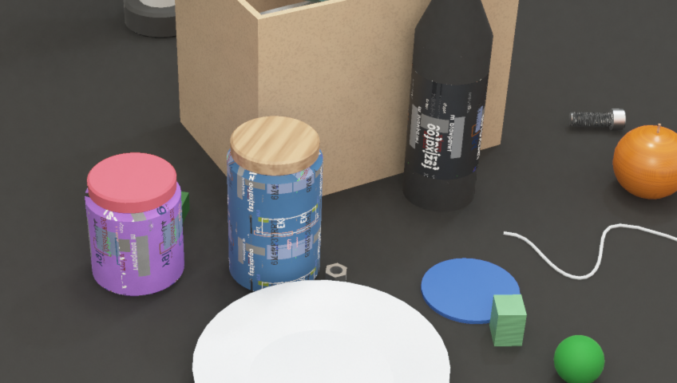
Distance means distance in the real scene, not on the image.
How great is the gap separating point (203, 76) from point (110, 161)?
20.1cm

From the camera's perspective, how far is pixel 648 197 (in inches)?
50.51

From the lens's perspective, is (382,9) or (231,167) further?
(382,9)

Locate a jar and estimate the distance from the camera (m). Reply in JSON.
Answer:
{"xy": [274, 202], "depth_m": 1.085}

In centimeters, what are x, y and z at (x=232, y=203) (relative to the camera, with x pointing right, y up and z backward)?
(-9.5, -1.1, -111.1)

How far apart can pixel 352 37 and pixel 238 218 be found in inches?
8.63

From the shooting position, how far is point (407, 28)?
1.226 metres

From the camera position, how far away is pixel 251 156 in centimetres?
107.2

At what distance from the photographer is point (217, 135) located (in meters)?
1.303

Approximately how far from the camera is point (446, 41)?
1164mm

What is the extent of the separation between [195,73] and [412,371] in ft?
1.430

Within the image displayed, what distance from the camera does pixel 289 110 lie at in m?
1.205

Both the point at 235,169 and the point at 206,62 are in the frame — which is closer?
the point at 235,169

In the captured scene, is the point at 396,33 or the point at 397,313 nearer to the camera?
the point at 397,313

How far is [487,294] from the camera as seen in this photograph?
115.7 centimetres

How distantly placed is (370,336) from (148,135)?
16.14 inches

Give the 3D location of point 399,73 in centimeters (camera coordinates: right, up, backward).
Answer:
(6.2, 12.0, -125.1)

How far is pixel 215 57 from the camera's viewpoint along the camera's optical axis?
124.9 centimetres
